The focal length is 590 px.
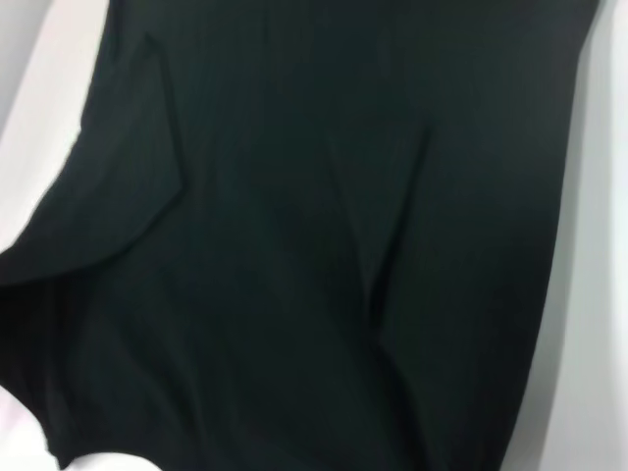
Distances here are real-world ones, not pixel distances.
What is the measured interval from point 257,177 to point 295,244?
0.059 metres

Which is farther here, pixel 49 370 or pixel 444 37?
pixel 49 370

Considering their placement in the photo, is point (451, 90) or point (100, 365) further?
point (100, 365)

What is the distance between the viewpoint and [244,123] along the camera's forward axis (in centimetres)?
38.3

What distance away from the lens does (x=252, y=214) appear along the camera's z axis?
348 millimetres

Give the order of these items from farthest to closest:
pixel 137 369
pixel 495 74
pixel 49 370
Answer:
pixel 49 370 > pixel 137 369 > pixel 495 74

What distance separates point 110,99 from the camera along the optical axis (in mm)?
538

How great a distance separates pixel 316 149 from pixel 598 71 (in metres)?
0.147

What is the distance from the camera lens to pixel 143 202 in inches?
17.24

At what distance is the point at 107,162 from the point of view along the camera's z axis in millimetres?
502

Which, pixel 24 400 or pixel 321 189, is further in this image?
pixel 24 400

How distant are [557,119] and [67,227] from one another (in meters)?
0.416

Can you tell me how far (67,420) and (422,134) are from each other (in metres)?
0.340

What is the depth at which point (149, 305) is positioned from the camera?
394mm

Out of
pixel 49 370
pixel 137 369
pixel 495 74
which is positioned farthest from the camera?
pixel 49 370

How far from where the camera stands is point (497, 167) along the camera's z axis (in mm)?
248

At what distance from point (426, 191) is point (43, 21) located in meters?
0.679

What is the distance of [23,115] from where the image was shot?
70.0cm

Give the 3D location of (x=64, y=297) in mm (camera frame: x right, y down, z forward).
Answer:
(-209, 49, 490)

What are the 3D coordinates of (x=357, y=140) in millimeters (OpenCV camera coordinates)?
(20, -50, 308)

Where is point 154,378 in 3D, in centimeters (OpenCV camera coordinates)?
(-10.5, 8.9, 37.9)

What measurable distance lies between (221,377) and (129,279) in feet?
0.437

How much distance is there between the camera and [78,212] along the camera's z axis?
1.665ft
